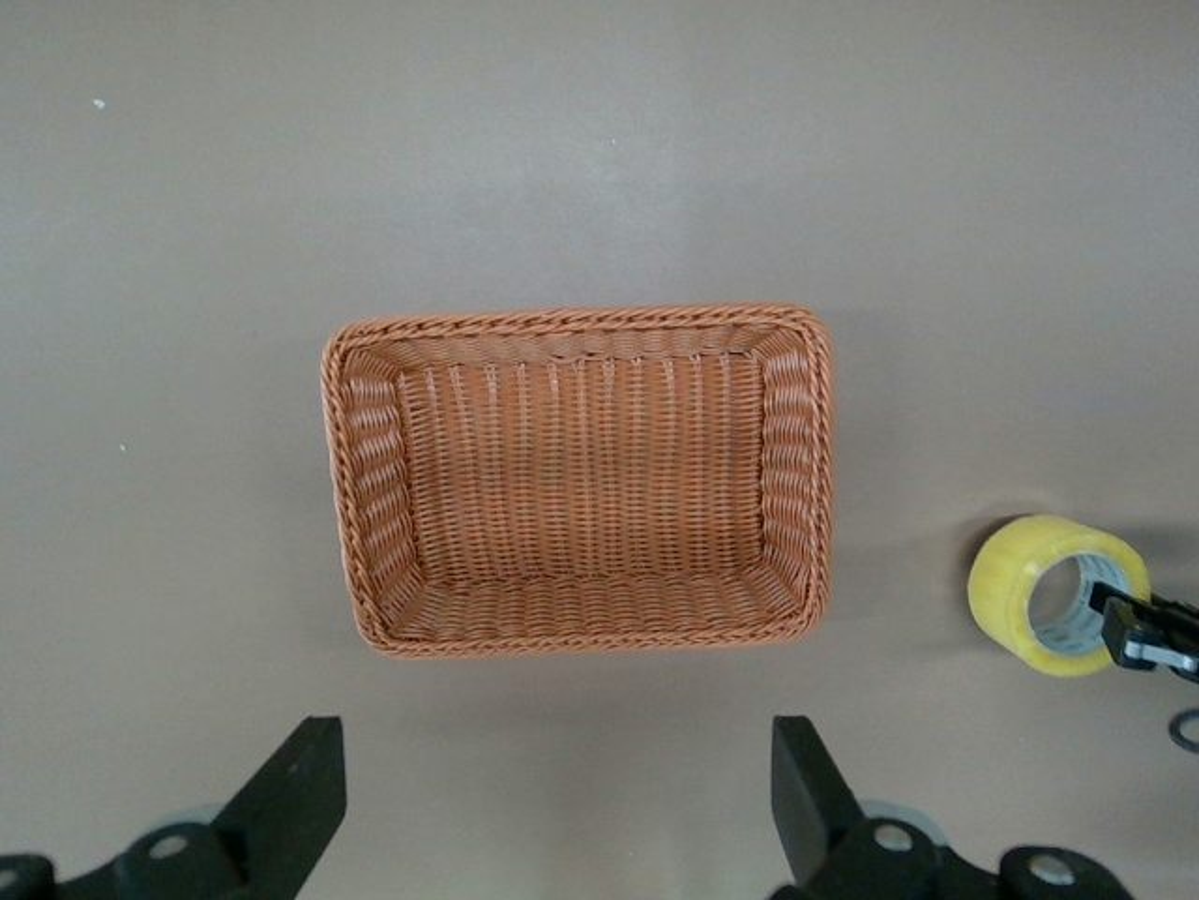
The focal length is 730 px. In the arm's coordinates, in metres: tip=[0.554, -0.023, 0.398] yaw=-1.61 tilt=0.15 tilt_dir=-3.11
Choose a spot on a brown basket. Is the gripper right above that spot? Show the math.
Brown basket: at (564, 479)
Where the gripper would land: (585, 416)
Gap right in the image ≈ -0.017 m
Gap up in the image ≈ -0.048 m
Image right, in the arm's axes = (cos(yaw), sin(yaw)) = (cos(-1.61), sin(-1.61)) = (-0.039, -0.999)
Image up, in the arm's axes = (-sin(yaw), cos(yaw)) = (0.999, -0.039)
Move = gap right × image right + gap up × image up = -0.017 × (-0.039, -0.999) + (-0.048) × (0.999, -0.039) = (-0.047, 0.019) m
Target = tip + move = (0.554, -0.023) + (-0.047, 0.019) = (0.507, -0.004) m
Distance to move = √((-0.047)² + 0.019²) = 0.051 m
Lined up (within 0.02 m)? 0.051 ≥ 0.02, so no
